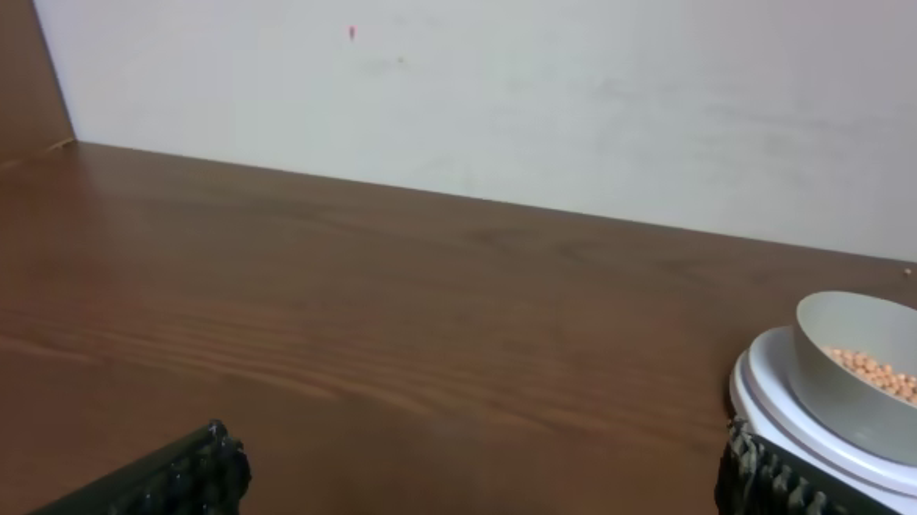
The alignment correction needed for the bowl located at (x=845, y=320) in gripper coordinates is 24.2 cm right and 10.1 cm down.
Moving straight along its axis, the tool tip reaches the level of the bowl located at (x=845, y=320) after 22.3 cm.
